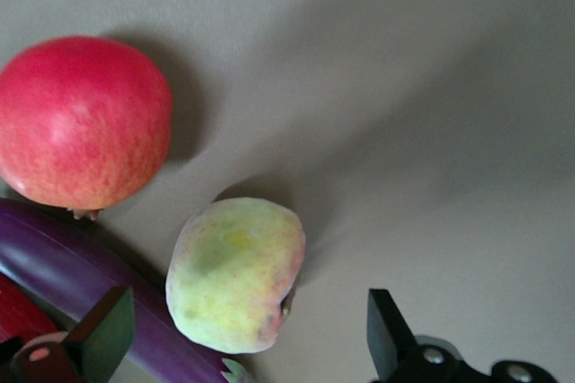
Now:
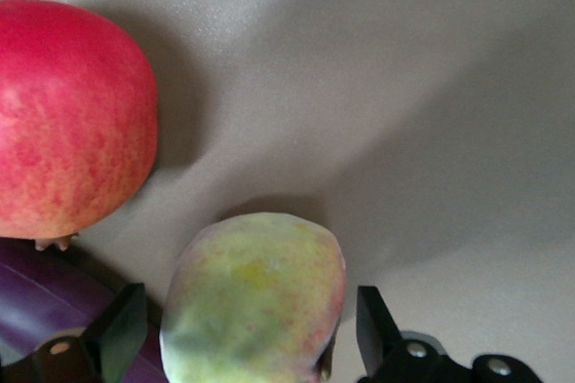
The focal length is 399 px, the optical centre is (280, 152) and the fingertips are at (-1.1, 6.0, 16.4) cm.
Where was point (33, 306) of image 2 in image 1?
[61, 264]
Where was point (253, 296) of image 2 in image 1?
[238, 254]
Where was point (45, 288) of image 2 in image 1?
[72, 250]
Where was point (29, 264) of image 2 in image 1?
[59, 232]
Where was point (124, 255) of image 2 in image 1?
[131, 228]
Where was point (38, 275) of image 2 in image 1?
[66, 241]
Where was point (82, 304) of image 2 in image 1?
[99, 263]
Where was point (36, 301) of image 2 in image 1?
[64, 260]
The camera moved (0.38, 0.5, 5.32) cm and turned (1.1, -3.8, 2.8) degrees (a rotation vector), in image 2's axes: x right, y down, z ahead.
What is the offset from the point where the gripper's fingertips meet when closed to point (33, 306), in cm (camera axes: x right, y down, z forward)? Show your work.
Match in image 1: (61, 264)
Lens distortion: small
Corrected for the turn = (61, 264) rotated by (-1.1, 3.8, -2.8) degrees = (99, 278)
Disparity in x = 99 − 33 = 66 px
Pixels from centre = 99 − 280 = -181 px
Depth = (focal length × move right − pixels from centre × move ahead) / disparity = (399 × 0.38 − (-181) × 5.32) / 66 = (151.62 − (-962.92)) / 66 = 1114.54 / 66 = 16.9 cm
Right of the camera ≈ -10.6 cm
Down from the camera ≈ 6.7 cm
Offset = (right, down, depth) − fingertips = (-10.6, 6.7, 16.9) − (-1.1, 6.0, 16.4) = (-9.5, 0.7, 0.5) cm
Would the fingertips close on that exact spot? no
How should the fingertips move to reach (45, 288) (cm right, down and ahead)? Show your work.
Match in image 1: (72, 250)
Lens distortion: small
Corrected for the turn = (72, 250) rotated by (-1.1, 3.8, -2.8) degrees = (109, 264)
Disparity in x = 109 − 45 = 64 px
Pixels from centre = 109 − 280 = -171 px
Depth = (focal length × move right − pixels from centre × move ahead) / disparity = (399 × 0.38 − (-171) × 5.32) / 64 = (151.62 − (-909.72)) / 64 = 1061.34 / 64 = 16.6 cm
Right of the camera = (x − centre x) × depth / focal length = (45 − 280) × 16.6 / 399 = -9.8 cm
Down from the camera = (y − centre y) × depth / focal length = (288 − 152) × 16.6 / 399 = 5.7 cm
Offset = (right, down, depth) − fingertips = (-9.8, 5.7, 16.6) − (-1.1, 6.0, 16.4) = (-8.7, -0.3, 0.2) cm
Would the fingertips close on that exact spot? no
